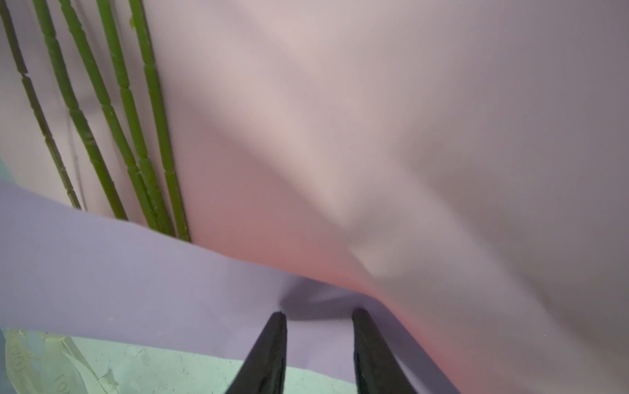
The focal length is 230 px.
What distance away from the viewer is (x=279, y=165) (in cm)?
9.9

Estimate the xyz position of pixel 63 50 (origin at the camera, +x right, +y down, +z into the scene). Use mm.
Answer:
(-156, -85, 144)

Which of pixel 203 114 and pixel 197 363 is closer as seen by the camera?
pixel 203 114

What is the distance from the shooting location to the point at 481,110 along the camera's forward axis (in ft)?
0.219

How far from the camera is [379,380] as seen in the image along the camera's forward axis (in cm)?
6.2

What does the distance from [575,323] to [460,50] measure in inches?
3.26

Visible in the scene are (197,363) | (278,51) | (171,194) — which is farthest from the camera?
(197,363)

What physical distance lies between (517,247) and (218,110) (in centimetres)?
12.2

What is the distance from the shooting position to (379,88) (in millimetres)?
76

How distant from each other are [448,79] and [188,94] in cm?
11.0

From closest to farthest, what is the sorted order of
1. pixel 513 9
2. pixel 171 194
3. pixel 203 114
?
pixel 513 9 → pixel 203 114 → pixel 171 194

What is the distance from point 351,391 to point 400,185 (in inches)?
3.83

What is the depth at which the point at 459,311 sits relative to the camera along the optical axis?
0.083 meters

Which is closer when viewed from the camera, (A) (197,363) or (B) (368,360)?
(B) (368,360)

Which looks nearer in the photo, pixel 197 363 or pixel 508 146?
pixel 508 146

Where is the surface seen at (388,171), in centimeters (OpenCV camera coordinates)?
(2.6, -0.9, 8.2)

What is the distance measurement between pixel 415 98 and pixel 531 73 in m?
0.028

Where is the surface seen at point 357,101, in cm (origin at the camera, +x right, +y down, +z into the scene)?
(1.5, -3.1, 8.0)

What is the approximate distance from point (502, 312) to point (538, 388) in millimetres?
27

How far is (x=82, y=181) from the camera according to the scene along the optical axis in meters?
0.175

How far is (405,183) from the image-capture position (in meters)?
0.080

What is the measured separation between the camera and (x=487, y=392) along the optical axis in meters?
0.086

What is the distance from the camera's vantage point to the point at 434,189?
0.077m
